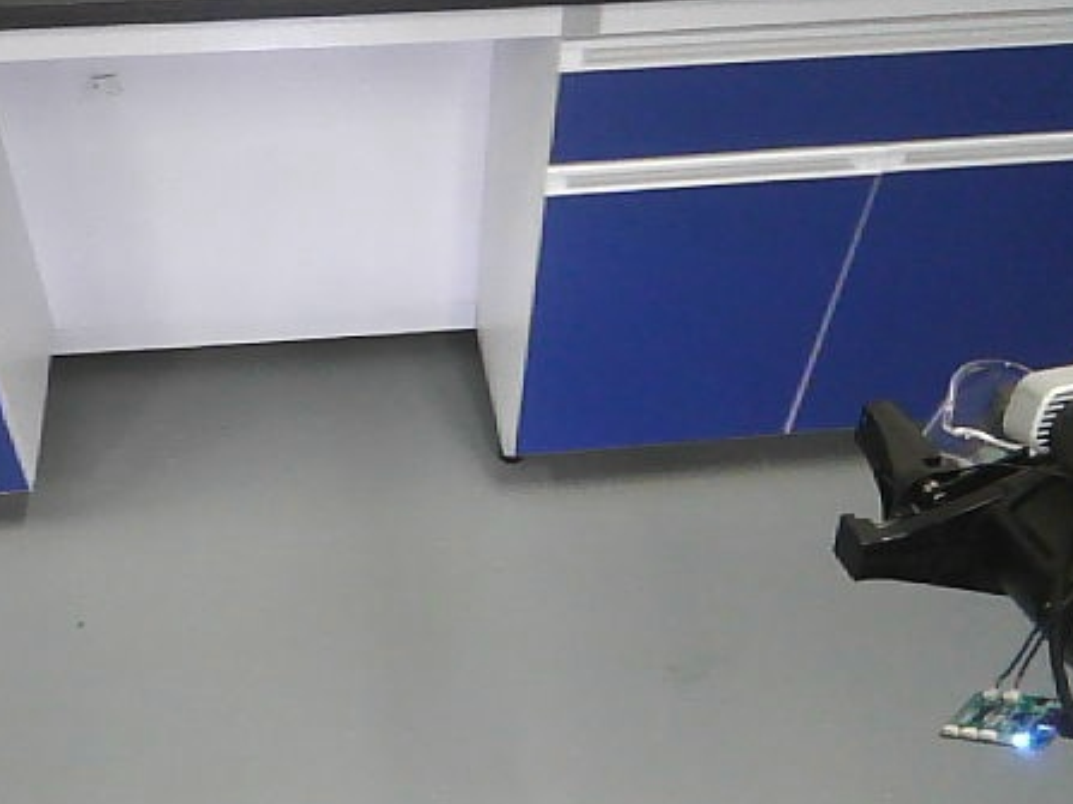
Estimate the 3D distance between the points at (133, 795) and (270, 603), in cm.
32.8
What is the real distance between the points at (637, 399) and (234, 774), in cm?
73.5
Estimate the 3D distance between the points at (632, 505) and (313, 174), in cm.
66.8
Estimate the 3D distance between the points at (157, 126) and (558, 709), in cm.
96.0
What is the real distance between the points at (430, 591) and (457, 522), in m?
0.13
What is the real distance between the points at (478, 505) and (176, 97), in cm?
70.2
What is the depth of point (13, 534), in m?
1.71
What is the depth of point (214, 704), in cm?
150.3
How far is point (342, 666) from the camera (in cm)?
155.0
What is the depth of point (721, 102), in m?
1.29
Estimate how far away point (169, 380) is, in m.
1.91
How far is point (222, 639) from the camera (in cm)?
157.5
